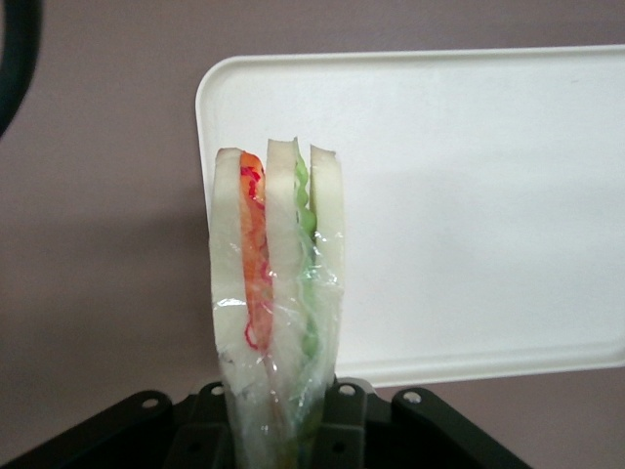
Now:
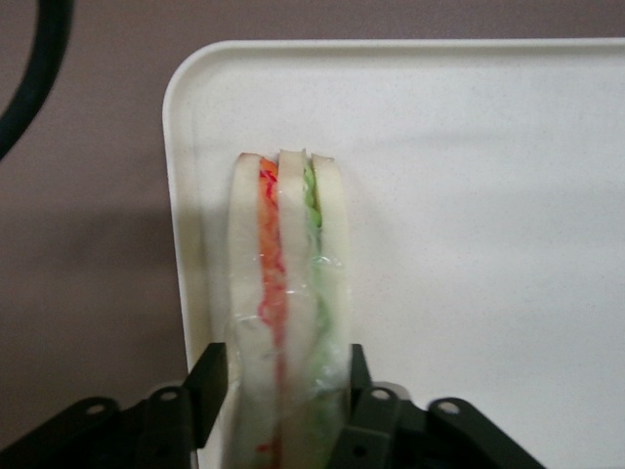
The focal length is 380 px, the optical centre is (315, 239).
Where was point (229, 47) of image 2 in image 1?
[236, 60]
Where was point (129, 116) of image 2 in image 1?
[171, 107]
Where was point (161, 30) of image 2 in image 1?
[191, 50]
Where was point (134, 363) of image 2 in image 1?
[175, 279]
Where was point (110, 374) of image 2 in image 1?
[159, 287]
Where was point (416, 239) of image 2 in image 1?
[366, 187]
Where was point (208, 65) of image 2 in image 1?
[223, 72]
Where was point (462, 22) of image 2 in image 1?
[390, 40]
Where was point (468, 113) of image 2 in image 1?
[397, 100]
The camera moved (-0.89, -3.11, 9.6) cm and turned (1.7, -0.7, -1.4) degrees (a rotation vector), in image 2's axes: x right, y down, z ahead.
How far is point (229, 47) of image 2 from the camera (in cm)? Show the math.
In image 1: (236, 60)
Lens distortion: small
With the camera's turn undone = (236, 60) rotated by (-1.7, 0.7, 1.4) degrees = (246, 72)
Parallax in y = 72 − 47 = 25 px
Pixels from centre = 72 − 239 = -167 px
Depth = (focal length × move down − pixels from centre × move ahead) / parallax = (380 × (-3.11) − (-167) × 9.6) / 25 = (-1181.8 − (-1603.2)) / 25 = 421.4 / 25 = 16.9 cm
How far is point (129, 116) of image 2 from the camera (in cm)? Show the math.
In image 1: (171, 107)
Lens distortion: small
With the camera's turn undone = (171, 107) rotated by (-1.7, 0.7, 1.4) degrees = (181, 117)
Parallax in x = 181 − 129 = 52 px
Pixels from centre = 181 − 315 = -134 px
Depth = (focal length × move right − pixels from centre × move ahead) / parallax = (380 × (-0.89) − (-134) × 9.6) / 52 = (-338.2 − (-1286.4)) / 52 = 948.2 / 52 = 18.2 cm
